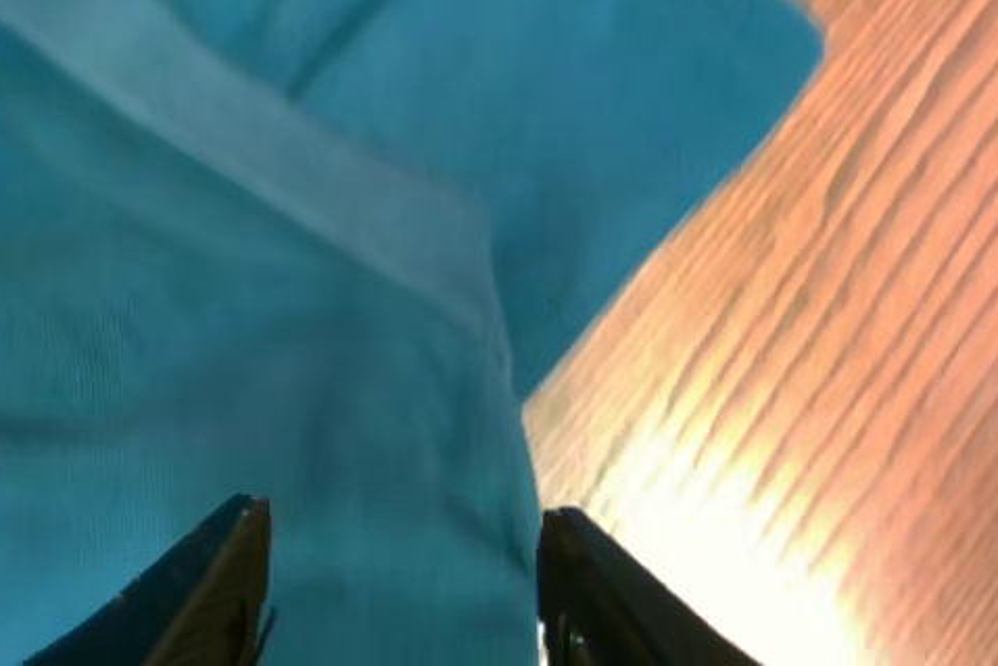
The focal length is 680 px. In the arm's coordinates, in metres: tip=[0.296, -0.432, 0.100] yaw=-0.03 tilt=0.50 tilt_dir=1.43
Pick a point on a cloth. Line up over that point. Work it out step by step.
Cloth: pixel (76, 343)
Spot straight below the gripper: (386, 438)
Error right in the image ≈ -0.078 m
Error up in the image ≈ 0.023 m
Image right, in the arm's axes = (cos(yaw), sin(yaw)) = (cos(-0.03), sin(-0.03)) = (1.000, -0.030)
Image up, in the arm's axes = (-sin(yaw), cos(yaw)) = (0.030, 1.000)
Move = error right · image right + error up · image up = -0.078 · (1.000, -0.030) + 0.023 · (0.030, 1.000) = (-0.077, 0.025) m
Goal = tip + move = (0.296, -0.432) + (-0.077, 0.025) = (0.219, -0.407) m
Distance to move = √((-0.077)² + 0.025²) = 0.081 m
Already lined up (within 0.02 m)? 0.081 ≥ 0.02, so no
